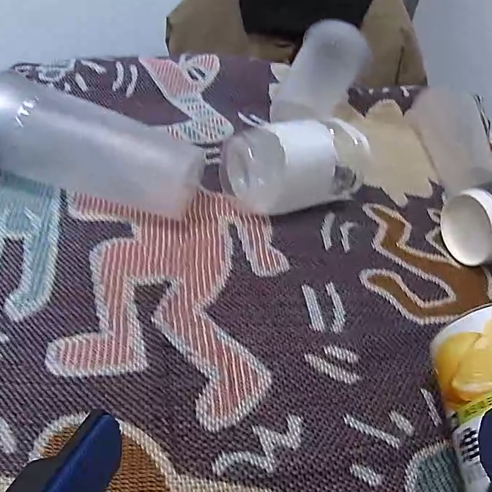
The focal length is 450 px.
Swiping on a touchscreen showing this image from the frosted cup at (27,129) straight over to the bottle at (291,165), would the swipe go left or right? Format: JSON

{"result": "right"}

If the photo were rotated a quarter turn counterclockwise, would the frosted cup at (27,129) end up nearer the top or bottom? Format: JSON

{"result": "bottom"}

